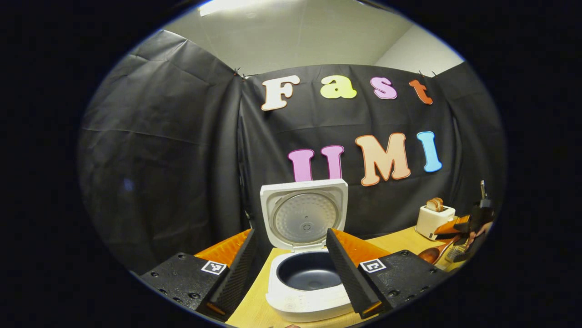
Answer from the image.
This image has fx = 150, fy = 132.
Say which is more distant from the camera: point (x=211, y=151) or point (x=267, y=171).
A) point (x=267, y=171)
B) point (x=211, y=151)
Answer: A) point (x=267, y=171)
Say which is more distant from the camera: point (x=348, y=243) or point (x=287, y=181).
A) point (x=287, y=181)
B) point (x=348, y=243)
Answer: A) point (x=287, y=181)
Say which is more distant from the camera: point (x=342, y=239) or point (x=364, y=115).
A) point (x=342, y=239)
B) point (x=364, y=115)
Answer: B) point (x=364, y=115)
